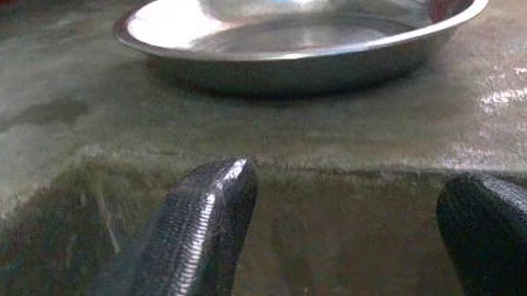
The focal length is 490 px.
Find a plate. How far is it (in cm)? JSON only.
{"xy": [305, 28], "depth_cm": 30.2}
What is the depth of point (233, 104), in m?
0.214
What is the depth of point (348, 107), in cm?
20.2
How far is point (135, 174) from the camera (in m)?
0.182
